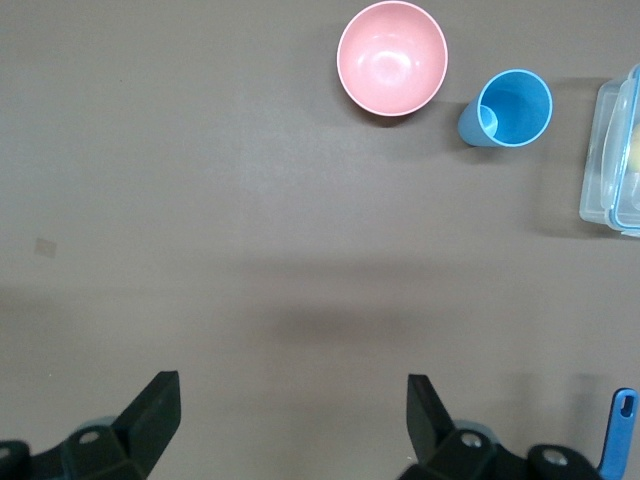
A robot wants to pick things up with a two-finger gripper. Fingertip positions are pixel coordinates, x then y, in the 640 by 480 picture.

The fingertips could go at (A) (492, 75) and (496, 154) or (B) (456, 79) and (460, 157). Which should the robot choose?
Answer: A

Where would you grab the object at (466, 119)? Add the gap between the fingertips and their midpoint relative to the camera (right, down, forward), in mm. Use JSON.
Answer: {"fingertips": [[488, 77], [517, 149]], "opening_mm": 90, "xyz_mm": [211, -149, 448]}

